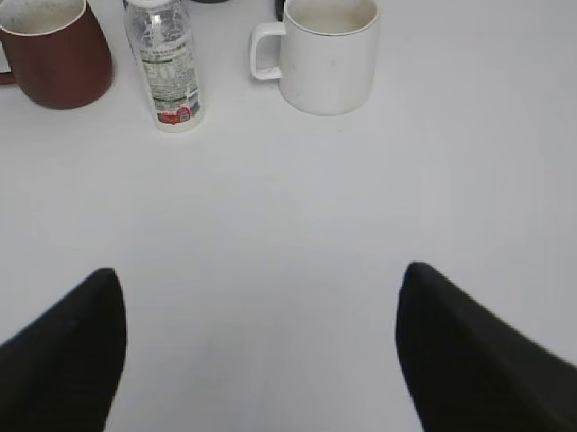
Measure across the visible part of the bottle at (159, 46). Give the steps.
True size: about 4.6 cm
Endpoints: (133, 51), (192, 42)
Apparent size = sqrt((192 - 133)^2 + (51 - 42)^2) = 60 px
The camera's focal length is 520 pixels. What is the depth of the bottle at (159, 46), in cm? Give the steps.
Distance from the camera = focal length * true size / apparent size = 520 * 4.6 / 60 = 39.9 cm
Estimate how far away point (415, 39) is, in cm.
53.7
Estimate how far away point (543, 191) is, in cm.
41.7
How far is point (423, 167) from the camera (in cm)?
43.4
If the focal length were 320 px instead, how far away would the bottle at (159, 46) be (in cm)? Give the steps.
Distance from the camera = focal length * true size / apparent size = 320 * 4.6 / 60 = 24.5 cm
